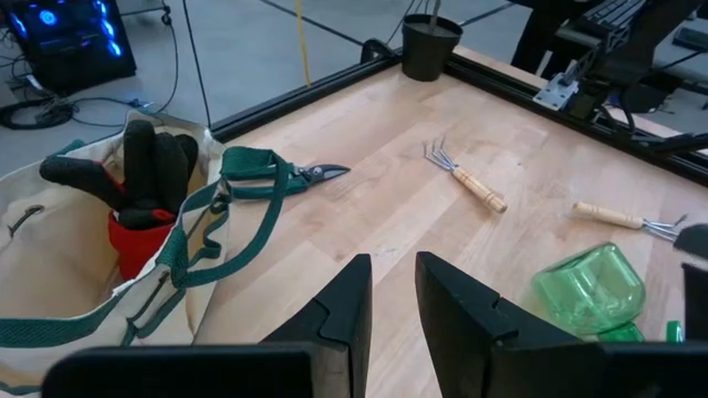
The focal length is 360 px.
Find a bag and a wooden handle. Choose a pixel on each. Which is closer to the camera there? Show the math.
Bag: pixel (60, 292), depth ≈ 28.0 cm
Wooden handle: pixel (482, 192), depth ≈ 48.7 cm
Depths: 28.0 < 48.7
Closer to the camera: bag
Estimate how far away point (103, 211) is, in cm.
30.1
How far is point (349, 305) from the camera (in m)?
0.071
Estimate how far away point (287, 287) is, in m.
0.364
